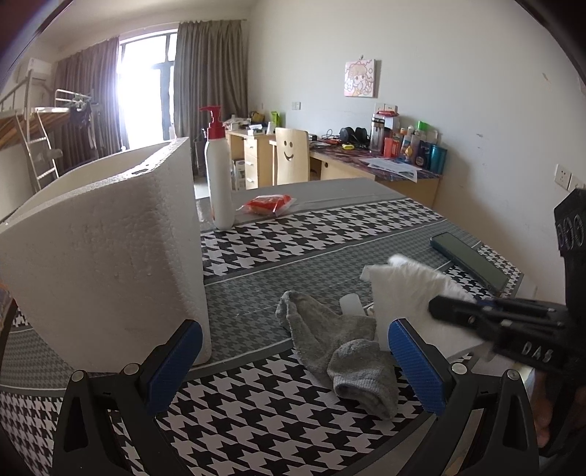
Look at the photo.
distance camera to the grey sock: 166 millimeters
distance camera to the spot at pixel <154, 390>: 58 millimeters
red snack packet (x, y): <269, 203>
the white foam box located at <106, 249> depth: 85 millimeters
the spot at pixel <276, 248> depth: 318 millimeters
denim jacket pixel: Not visible
